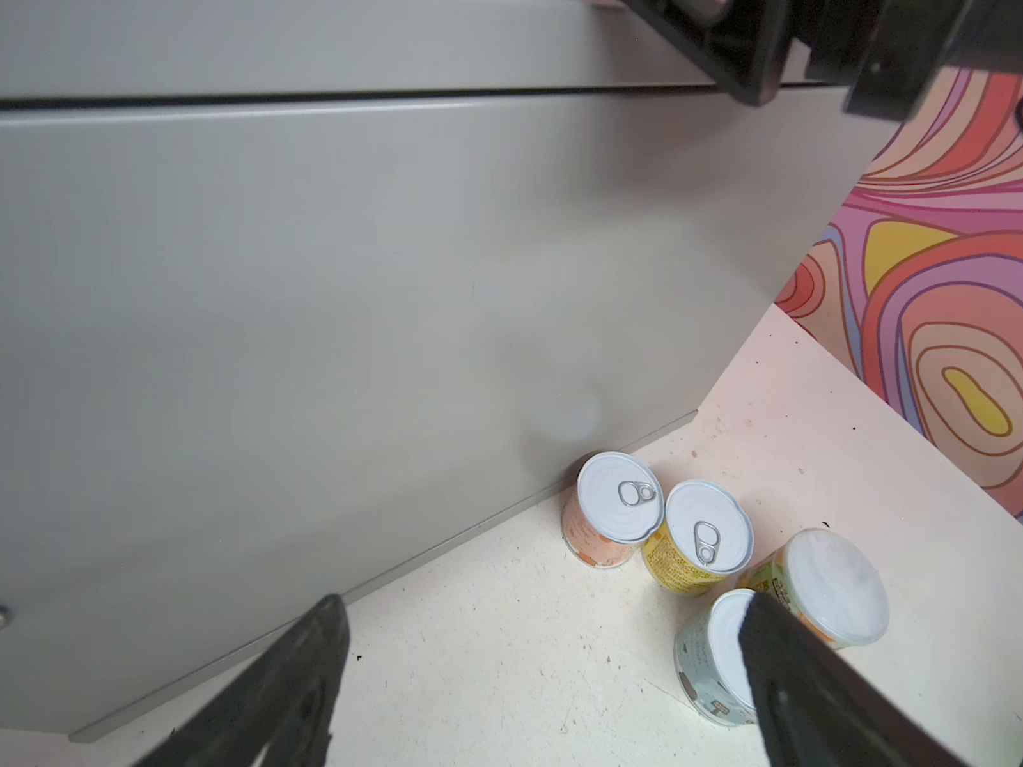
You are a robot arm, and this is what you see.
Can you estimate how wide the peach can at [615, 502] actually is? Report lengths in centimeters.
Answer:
About 9.4 cm.
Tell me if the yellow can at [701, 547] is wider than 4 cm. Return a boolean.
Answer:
True
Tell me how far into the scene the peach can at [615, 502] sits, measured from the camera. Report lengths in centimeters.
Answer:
About 35.3 cm.
